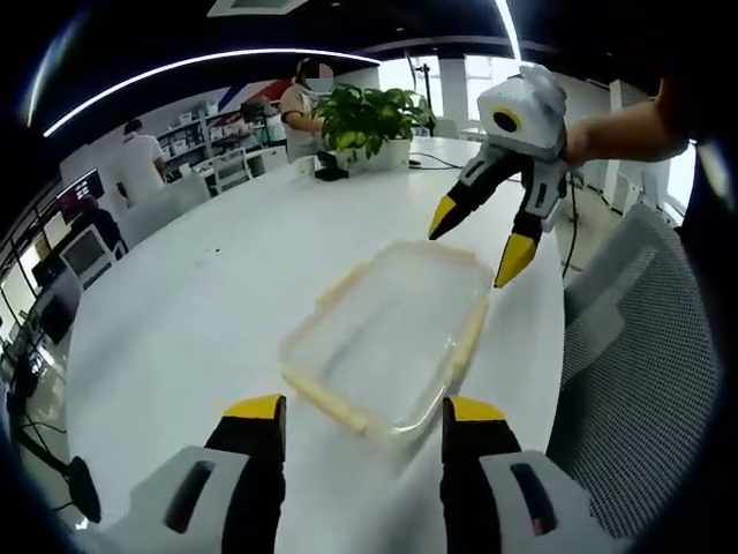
Checking: how far is point (560,356) from my camera right now?
A: 18.3 cm B: 27.5 cm
A: 18.3 cm
Distance from point (303,146) to point (438,102)?
A: 281.6 cm B: 411.7 cm
B: 411.7 cm
Does point (400,473) appear deeper in the image than point (438,102)?
A: No B: Yes
A: No
How far off is point (303,146) from whoever took this picture?
A: 145.4 cm B: 675.4 cm C: 67.5 cm D: 313.4 cm
A: 145.4 cm
When you look at this picture and think about how far things are from the camera, which would you say is nearer, point (356,149) or point (266,92)?
A: point (356,149) B: point (266,92)
A: point (356,149)
